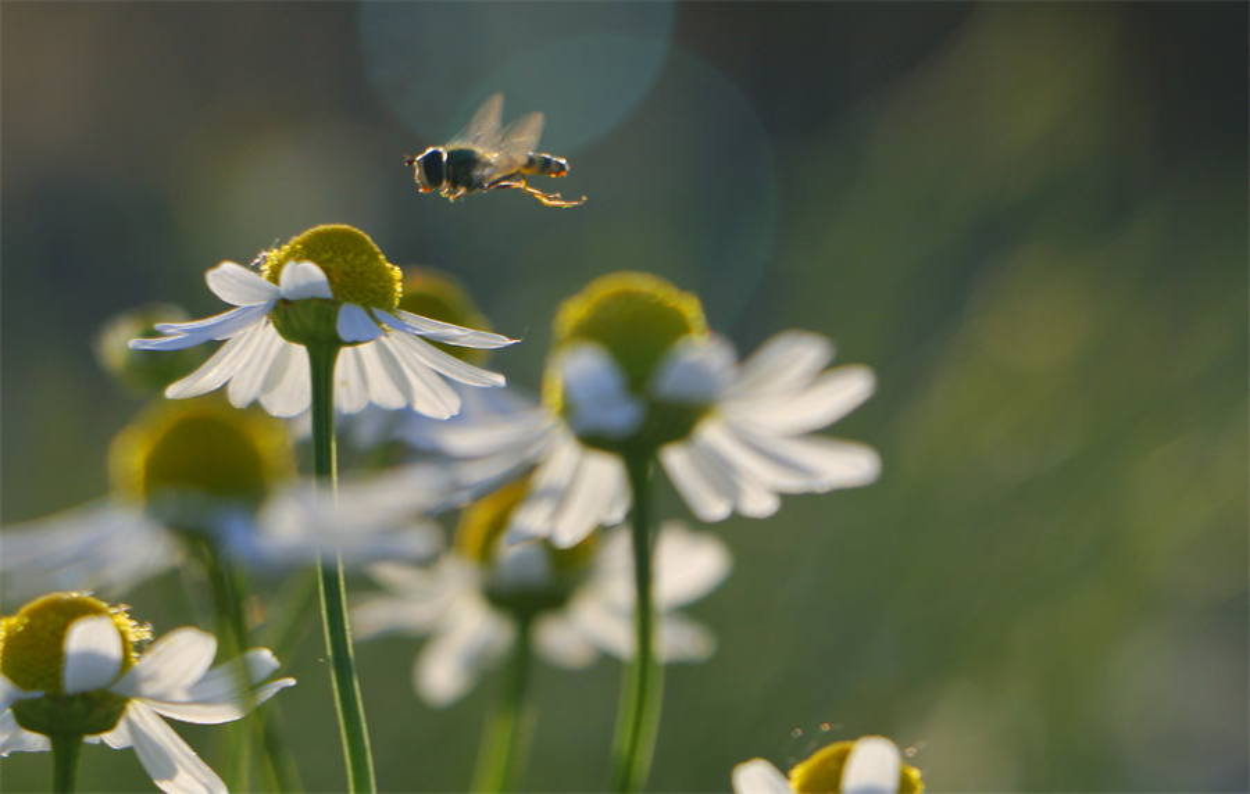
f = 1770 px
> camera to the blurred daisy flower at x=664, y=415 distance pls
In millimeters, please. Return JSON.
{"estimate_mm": 85}
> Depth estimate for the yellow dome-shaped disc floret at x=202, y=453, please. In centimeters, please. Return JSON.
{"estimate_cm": 9.8}
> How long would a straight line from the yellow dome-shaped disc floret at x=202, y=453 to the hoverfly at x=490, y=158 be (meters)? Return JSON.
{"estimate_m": 0.025}
